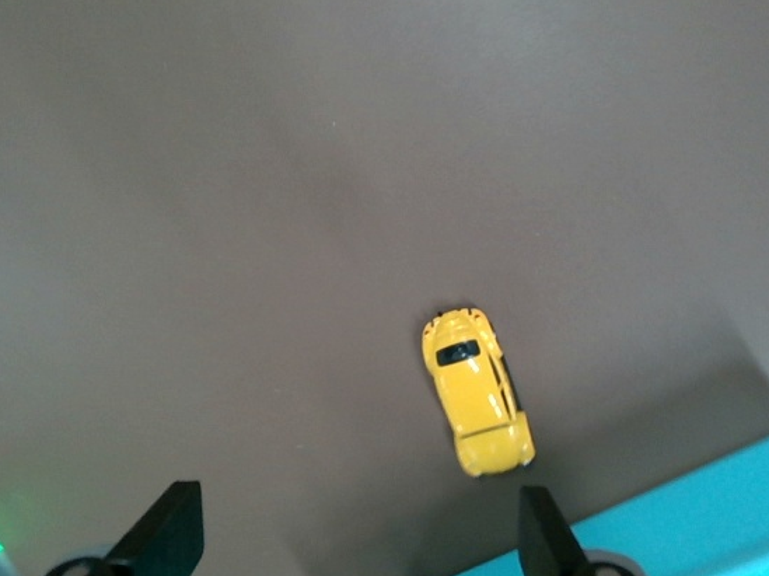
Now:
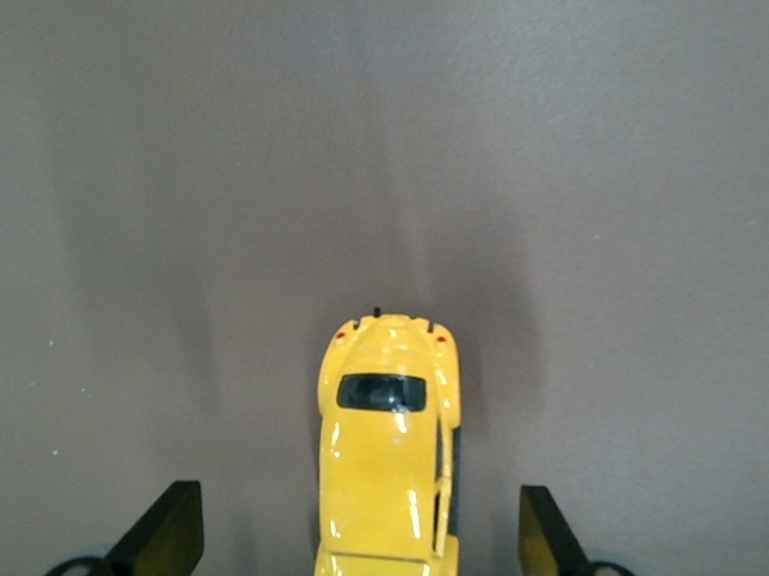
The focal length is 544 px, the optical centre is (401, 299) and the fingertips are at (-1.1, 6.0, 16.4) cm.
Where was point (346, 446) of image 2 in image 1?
[450, 385]
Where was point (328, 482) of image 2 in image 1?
[448, 406]
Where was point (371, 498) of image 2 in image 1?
[471, 405]
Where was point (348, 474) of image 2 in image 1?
[456, 398]
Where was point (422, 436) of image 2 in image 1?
[484, 367]
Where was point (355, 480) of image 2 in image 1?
[460, 399]
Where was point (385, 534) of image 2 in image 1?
[484, 418]
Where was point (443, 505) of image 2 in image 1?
[507, 394]
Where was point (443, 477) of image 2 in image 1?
[502, 382]
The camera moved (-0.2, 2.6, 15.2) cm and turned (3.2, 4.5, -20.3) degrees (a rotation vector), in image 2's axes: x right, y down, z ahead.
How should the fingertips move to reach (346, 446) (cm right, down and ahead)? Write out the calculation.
Same point in image 1: (450, 385)
Lens distortion: small, but the parallax is too slight for a reliable depth
Depth by eye ≈ 15.6 cm
Right of the camera = (x - centre x) · depth / focal length = (346 - 401) · 15.6 / 544 = -1.6 cm
Down from the camera = (y - centre y) · depth / focal length = (446 - 299) · 15.6 / 544 = 4.2 cm
From the fingertips = (right, down, depth) - fingertips = (-1.6, 4.2, 15.6) - (-1.1, 6.0, 16.4) = (-0.5, -1.8, -0.8) cm
If I closed now, would that point be between the fingertips? no
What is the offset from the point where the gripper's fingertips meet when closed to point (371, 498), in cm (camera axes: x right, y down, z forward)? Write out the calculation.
Same point in image 1: (471, 405)
Lens distortion: small
Corrected for the turn = (471, 405) rotated by (-3.2, -4.5, 20.3) degrees = (383, 446)
Shift in y = 446 - 498 = -52 px
Pixels from centre = 446 - 299 = 147 px
Depth = (focal length · move down - pixels from centre · move ahead) / shift = (544 · 2.6 - 147 · 15.2) / (-52) = (1414.4 - 2234.4) / (-52) = -820 / (-52) = 15.8 cm
Right of the camera = (x - centre x) · depth / focal length = (371 - 401) · 15.8 / 544 = -0.9 cm
Down from the camera = (y - centre y) · depth / focal length = (498 - 299) · 15.8 / 544 = 5.8 cm
From the fingertips = (right, down, depth) - fingertips = (-0.9, 5.8, 15.8) - (-1.1, 6.0, 16.4) = (0.2, -0.2, -0.6) cm
If I closed now, would that point be between the fingertips? yes
